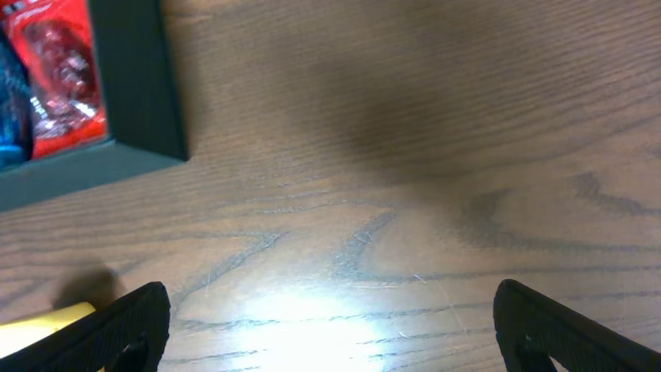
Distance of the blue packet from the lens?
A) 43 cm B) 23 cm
B
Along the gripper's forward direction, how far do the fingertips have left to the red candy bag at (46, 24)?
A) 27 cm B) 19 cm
B
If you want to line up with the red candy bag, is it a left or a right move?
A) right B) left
B
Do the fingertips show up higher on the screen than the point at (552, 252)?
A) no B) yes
A
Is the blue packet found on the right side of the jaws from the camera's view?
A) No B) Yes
A
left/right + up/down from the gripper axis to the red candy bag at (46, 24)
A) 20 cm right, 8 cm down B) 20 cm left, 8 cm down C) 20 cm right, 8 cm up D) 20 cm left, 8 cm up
D
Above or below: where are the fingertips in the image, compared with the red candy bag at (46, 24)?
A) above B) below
B
